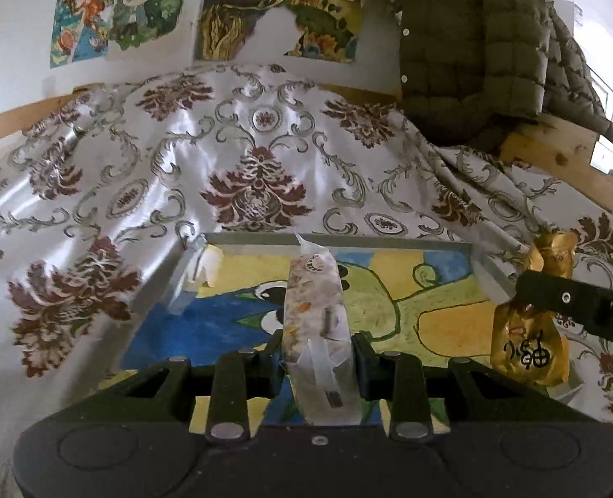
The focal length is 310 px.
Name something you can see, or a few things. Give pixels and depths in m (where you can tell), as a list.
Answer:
- long clear snack packet (317,332)
- patterned satin cloth (249,150): 0.509 m
- gold foil snack (528,344)
- painted tray (338,239): 0.380 m

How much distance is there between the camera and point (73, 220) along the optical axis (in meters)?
0.35

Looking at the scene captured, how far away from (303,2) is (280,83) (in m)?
0.49

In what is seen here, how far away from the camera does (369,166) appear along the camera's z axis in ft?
1.82

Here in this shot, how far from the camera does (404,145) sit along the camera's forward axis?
64.0 centimetres

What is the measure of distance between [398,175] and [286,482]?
0.58m

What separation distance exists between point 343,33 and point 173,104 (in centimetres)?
69.3

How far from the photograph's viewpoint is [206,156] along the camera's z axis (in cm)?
48.1

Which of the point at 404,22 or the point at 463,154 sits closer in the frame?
the point at 463,154

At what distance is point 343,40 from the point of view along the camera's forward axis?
893mm

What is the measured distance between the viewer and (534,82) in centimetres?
46.0

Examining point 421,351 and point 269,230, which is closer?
point 421,351

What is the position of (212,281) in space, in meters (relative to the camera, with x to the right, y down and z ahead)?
(-0.101, 0.034, 0.329)

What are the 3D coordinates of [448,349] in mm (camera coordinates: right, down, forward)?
(131, 93, 261)

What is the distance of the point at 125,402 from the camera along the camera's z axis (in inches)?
2.47

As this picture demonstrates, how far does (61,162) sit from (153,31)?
0.65 metres

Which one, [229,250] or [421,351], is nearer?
[421,351]

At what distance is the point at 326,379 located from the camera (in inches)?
4.44
